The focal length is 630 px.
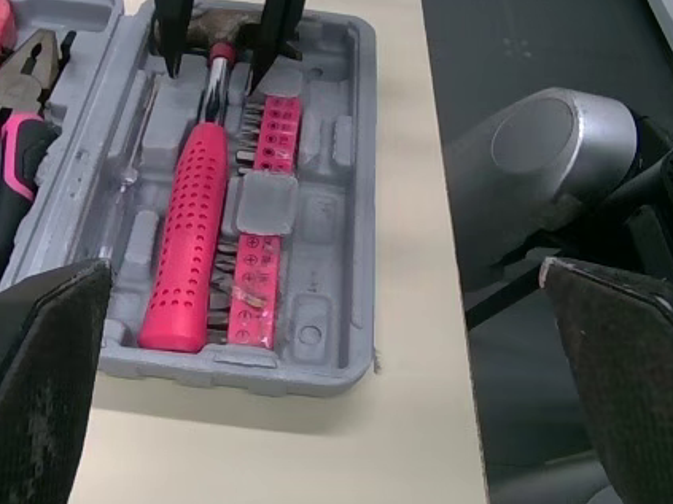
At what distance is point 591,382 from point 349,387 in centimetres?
12.2

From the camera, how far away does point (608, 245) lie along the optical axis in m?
0.352

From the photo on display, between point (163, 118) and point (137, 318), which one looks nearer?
point (137, 318)

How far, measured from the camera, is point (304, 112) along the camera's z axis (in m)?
0.279

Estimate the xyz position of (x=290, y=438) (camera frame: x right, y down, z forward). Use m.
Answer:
(-0.016, 0.063, 0.214)

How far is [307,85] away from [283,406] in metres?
0.151

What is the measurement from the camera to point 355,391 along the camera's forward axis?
22.7 cm

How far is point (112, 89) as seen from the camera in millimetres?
260

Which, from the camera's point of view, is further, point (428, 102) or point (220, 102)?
point (428, 102)

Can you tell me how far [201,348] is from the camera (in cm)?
20.9

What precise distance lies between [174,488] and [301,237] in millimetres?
105

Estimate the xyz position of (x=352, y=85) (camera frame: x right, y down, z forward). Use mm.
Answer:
(8, -78, 289)

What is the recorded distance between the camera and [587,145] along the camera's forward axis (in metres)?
0.373

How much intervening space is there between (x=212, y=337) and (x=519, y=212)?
244 millimetres

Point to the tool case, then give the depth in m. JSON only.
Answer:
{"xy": [323, 296], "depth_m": 0.240}

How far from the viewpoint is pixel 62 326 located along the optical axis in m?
0.077

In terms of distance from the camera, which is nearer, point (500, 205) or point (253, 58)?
point (253, 58)

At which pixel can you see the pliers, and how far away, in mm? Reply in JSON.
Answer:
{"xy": [21, 113], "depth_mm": 249}

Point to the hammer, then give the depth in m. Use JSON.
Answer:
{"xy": [190, 218], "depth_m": 0.232}

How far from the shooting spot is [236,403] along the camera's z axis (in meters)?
0.218
